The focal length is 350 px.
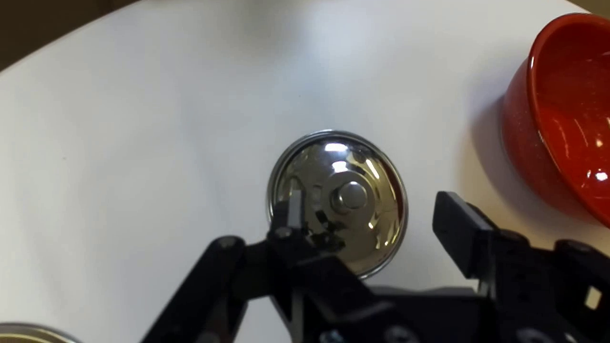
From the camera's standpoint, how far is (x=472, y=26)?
289mm

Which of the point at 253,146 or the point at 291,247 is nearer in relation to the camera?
the point at 291,247

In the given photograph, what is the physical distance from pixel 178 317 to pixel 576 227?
0.299 metres

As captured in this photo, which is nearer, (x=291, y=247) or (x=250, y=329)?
(x=291, y=247)

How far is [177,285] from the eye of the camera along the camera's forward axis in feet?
0.599

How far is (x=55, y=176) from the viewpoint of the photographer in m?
0.180

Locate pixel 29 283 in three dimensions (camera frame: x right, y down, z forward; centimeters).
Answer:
(-13.1, 5.3, 16.6)

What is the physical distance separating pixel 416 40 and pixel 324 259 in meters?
0.224

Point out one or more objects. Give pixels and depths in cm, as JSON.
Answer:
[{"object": "lid", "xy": [352, 195], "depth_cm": 19.9}]

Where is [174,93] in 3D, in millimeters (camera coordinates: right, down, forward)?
(-78, -47, 207)

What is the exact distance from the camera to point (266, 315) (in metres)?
0.191

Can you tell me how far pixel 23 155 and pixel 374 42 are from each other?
227 millimetres

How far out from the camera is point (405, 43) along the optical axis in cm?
26.5

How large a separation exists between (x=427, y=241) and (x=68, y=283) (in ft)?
0.667

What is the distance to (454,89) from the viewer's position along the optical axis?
0.267 metres

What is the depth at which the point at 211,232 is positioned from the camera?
194 millimetres

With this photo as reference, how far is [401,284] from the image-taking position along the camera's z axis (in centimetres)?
21.6

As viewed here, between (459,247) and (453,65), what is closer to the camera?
(459,247)
